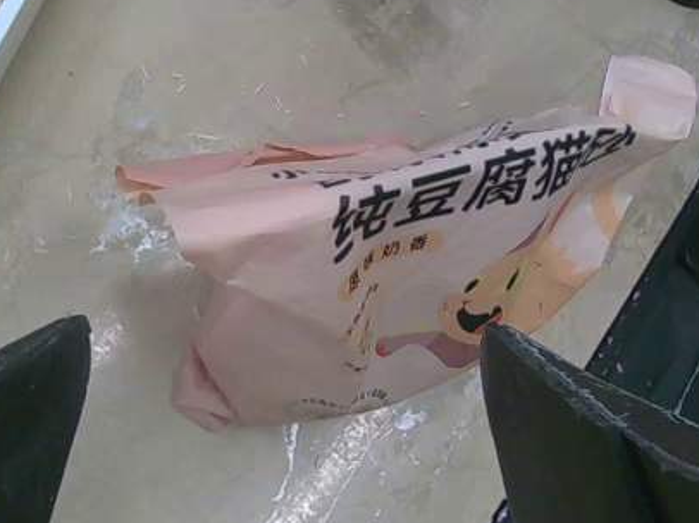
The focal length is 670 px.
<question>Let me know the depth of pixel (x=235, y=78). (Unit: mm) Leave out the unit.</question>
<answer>423</answer>
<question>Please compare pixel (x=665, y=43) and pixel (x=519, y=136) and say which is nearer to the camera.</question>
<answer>pixel (x=519, y=136)</answer>
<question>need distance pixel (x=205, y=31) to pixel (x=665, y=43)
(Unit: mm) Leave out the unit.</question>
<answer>390</answer>
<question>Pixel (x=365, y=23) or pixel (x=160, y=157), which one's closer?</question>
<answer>pixel (x=160, y=157)</answer>
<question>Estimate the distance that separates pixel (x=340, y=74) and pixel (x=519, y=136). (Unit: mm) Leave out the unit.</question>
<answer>225</answer>
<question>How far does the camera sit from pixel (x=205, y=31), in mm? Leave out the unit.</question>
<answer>426</answer>
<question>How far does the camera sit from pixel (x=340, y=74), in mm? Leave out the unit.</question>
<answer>450</answer>
